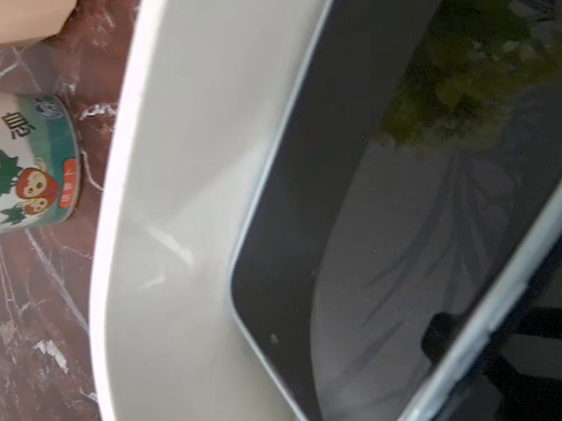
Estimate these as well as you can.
From the lens, the spot at <515, 366> is about 10.5 centimeters away.
Seen from the camera, the spot at <402, 116> lies at a depth of 11.3 centimeters.
Relative to the camera, the spot at <329, 274> sits at a depth of 13.2 centimeters.
The depth at the spot at <545, 62> is 9.1 centimeters.
The Euclidean distance from the spot at <430, 145> to the spot at <402, 116> measures 0.9 centimeters.
The distance separating the spot at <545, 62> and the spot at <515, 366> is roughly 5.8 centimeters.
In the depth comparison of the spot at <247, 357> and the spot at <430, 145>, the closer one is the spot at <430, 145>.
The distance between the lens and the spot at <417, 125> is 11.0 centimeters.
